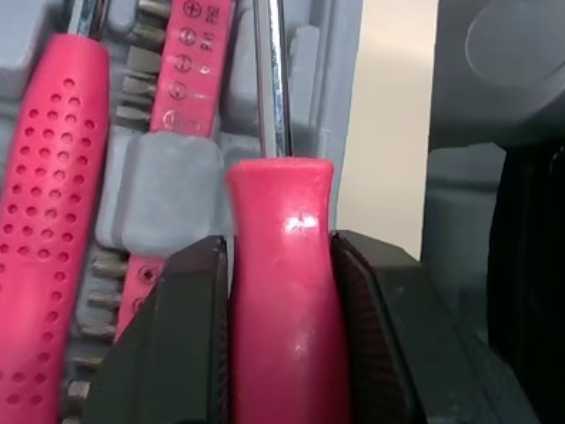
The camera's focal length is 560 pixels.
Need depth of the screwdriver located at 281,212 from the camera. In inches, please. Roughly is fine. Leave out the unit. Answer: 4
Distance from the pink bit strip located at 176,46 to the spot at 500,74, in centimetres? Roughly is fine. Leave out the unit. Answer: 21
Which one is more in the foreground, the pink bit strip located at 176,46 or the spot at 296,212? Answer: spot at 296,212
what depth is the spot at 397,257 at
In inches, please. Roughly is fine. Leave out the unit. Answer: 3
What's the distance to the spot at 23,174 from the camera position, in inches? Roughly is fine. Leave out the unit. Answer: 5
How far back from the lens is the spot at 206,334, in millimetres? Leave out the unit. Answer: 66
